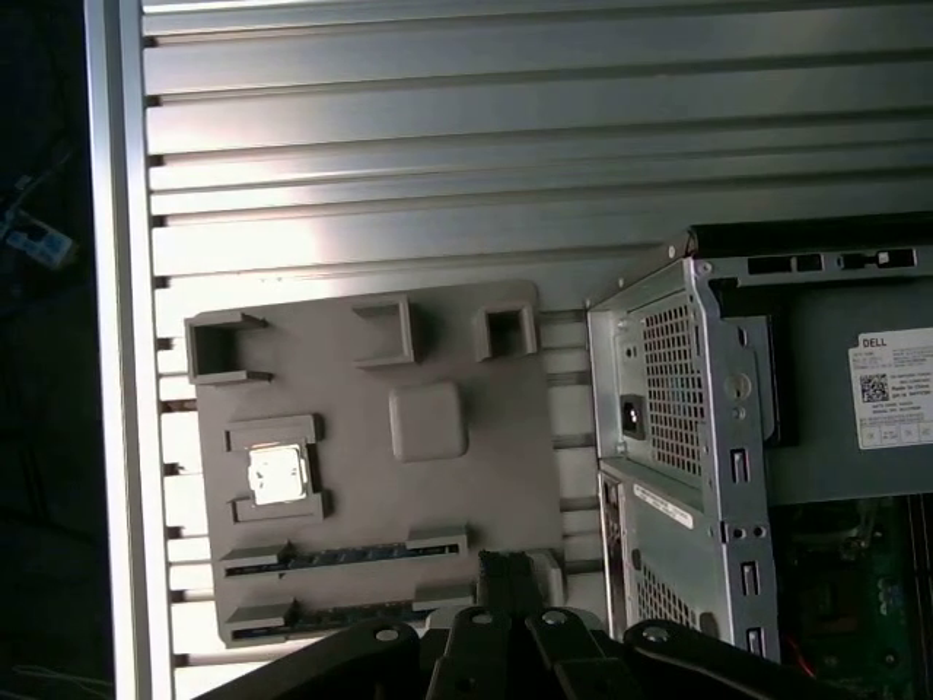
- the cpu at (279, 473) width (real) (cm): 3.6
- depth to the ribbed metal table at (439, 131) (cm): 37.4
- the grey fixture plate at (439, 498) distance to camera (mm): 358
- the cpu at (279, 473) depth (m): 0.345
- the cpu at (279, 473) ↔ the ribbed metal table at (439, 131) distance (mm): 238
